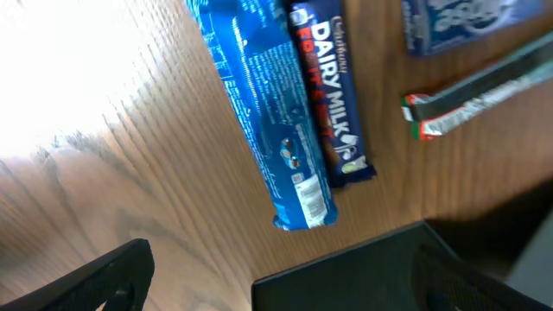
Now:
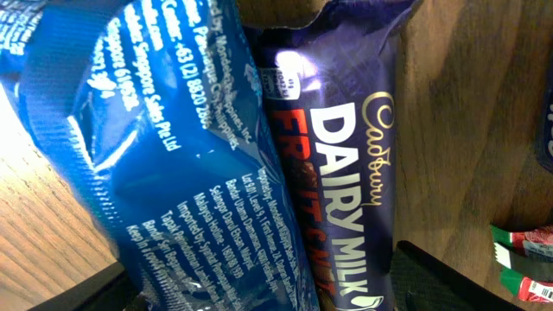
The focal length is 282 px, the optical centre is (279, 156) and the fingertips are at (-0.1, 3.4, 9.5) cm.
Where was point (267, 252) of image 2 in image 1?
[293, 82]
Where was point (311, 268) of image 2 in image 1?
[317, 121]
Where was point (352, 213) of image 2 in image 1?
[333, 77]
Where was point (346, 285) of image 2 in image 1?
[337, 127]
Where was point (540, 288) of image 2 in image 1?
[427, 126]
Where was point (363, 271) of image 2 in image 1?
[344, 115]
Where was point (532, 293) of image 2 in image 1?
[425, 134]
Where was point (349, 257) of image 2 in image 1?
[336, 105]
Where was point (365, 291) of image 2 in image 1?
[347, 130]
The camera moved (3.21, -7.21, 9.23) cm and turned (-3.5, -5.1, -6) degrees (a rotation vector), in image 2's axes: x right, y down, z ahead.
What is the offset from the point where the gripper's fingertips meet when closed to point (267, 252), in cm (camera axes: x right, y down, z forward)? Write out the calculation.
Match in image 1: (293, 82)
Lens distortion: small
With the camera's turn undone = (293, 82) rotated by (3.5, 5.1, 6) degrees = (328, 66)
Disparity in y = 66 - 252 = -186 px
Pixels from centre = 66 - 156 = -90 px
Depth = (focal length * move down - pixels from centre * move ahead) / disparity = (282 * (-7.21) - (-90) * 9.23) / (-186) = (-2033.22 - (-830.7)) / (-186) = -1202.52 / (-186) = 6.5 cm
Right of the camera = (x - centre x) * depth / focal length = (267 - 279) * 6.5 / 282 = -0.3 cm
Down from the camera = (y - centre y) * depth / focal length = (252 - 156) * 6.5 / 282 = 2.2 cm
Offset = (right, down, depth) - fingertips = (-0.3, 2.2, 6.5) - (-0.1, 3.4, 9.5) = (-0.2, -1.2, -3.0) cm
Would closing now pinch that exact spot? no
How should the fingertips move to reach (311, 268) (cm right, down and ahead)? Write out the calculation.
Match in image 1: (317, 121)
Lens distortion: small
With the camera's turn undone = (317, 121) rotated by (3.5, 5.1, 6) degrees = (348, 108)
Disparity in y = 108 - 268 = -160 px
Pixels from centre = 108 - 156 = -48 px
Depth = (focal length * move down - pixels from centre * move ahead) / disparity = (282 * (-7.21) - (-48) * 9.23) / (-160) = (-2033.22 - (-443.04)) / (-160) = -1590.18 / (-160) = 9.9 cm
Right of the camera = (x - centre x) * depth / focal length = (311 - 279) * 9.9 / 282 = 1.1 cm
Down from the camera = (y - centre y) * depth / focal length = (268 - 156) * 9.9 / 282 = 3.9 cm
Offset = (right, down, depth) - fingertips = (1.1, 3.9, 9.9) - (-0.1, 3.4, 9.5) = (1.2, 0.5, 0.4) cm
Would closing now pinch that exact spot? yes
